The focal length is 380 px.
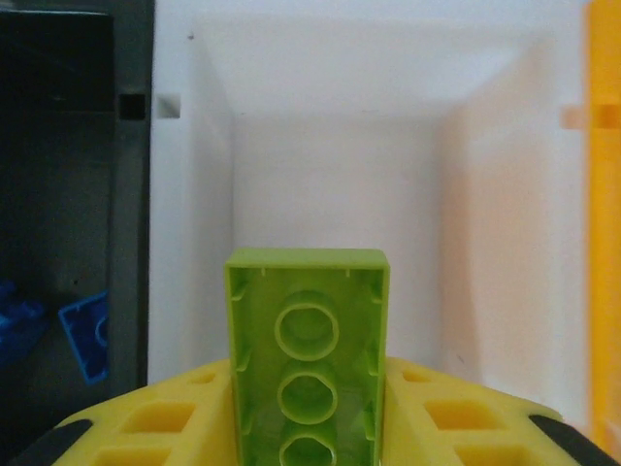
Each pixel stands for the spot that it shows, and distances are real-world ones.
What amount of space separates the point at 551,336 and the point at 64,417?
0.200 meters

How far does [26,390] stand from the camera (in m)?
0.172

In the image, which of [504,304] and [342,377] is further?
[504,304]

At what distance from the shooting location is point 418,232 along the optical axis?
0.597 feet

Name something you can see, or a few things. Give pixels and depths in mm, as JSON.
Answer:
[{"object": "black bin", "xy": [58, 194], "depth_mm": 174}, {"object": "lime green brick", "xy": [308, 311], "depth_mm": 77}, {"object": "white bin", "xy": [330, 165], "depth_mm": 181}]

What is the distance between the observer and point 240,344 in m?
0.077

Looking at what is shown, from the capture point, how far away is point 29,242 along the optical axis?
0.173 meters

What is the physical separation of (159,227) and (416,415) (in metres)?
0.076

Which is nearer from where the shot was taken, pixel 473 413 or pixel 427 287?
pixel 473 413

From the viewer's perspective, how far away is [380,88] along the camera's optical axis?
0.152 metres

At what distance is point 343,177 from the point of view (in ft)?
0.596

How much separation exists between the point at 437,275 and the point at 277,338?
127mm

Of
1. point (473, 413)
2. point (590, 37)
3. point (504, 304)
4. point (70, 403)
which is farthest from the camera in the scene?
point (70, 403)

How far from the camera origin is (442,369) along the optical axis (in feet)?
0.595

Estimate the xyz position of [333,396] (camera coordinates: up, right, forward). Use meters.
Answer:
(-0.034, 0.006, 0.079)

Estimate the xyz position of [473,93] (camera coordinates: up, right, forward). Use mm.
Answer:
(55, 66, 148)

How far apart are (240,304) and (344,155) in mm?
121

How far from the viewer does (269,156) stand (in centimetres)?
17.9
